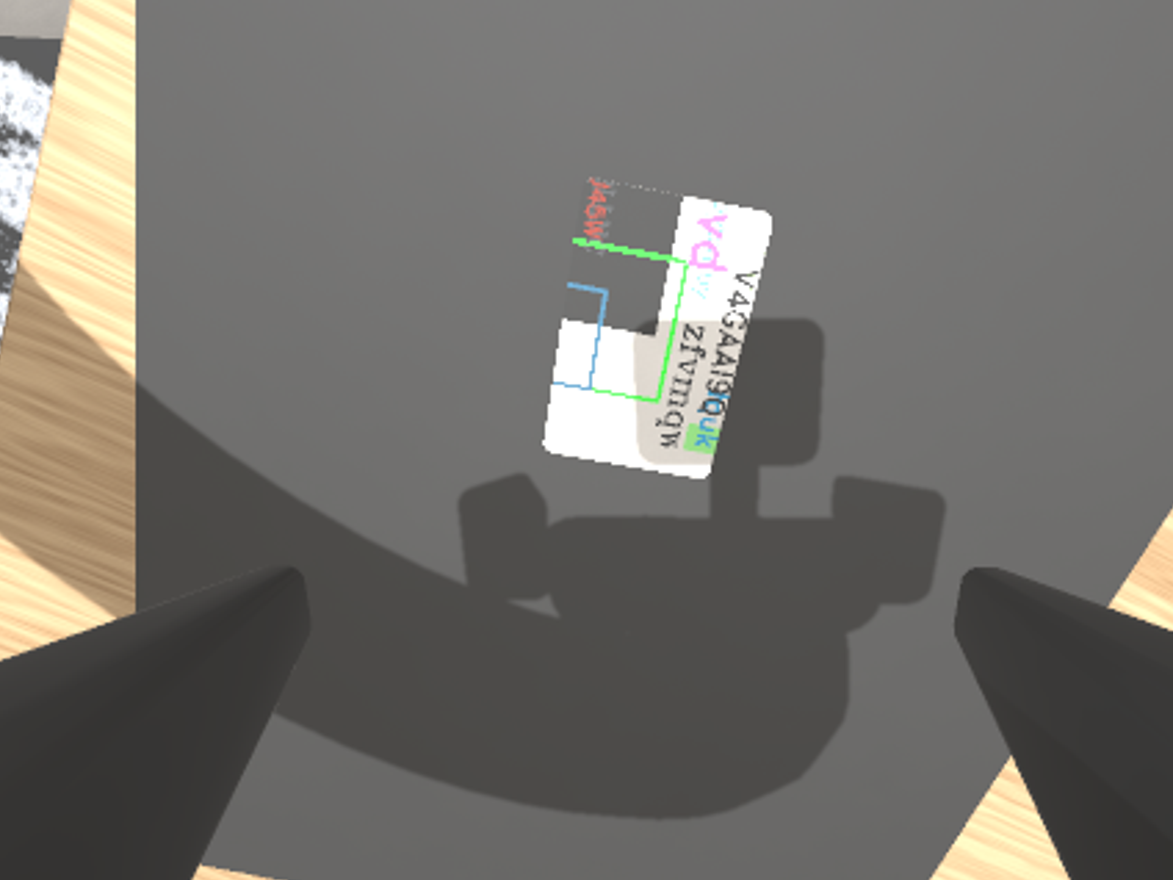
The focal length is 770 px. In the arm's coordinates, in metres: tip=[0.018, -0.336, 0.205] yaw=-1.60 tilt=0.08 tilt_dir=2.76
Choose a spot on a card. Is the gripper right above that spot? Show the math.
Card: at (651, 327)
Where the gripper would land: (646, 325)
Gap right in the picture ≈ 0.001 m
Gap up in the picture ≈ -0.001 m
Picture right, in the arm's axes = (cos(yaw), sin(yaw)) = (cos(-1.60), sin(-1.60)) = (-0.029, -1.000)
Picture up, in the arm's axes = (-sin(yaw), cos(yaw)) = (1.000, -0.029)
Move = gap right × picture right + gap up × picture up = 0.001 × (-0.029, -1.000) + (-0.001) × (1.000, -0.029) = (-0.001, -0.001) m
Target = tip + move = (0.018, -0.336) + (-0.001, -0.001) = (0.017, -0.337) m
Length of the move = √((-0.001)² + (-0.001)²) = 0.001 m
Lined up (within 0.02 m)? 0.001 < 0.02, so yes
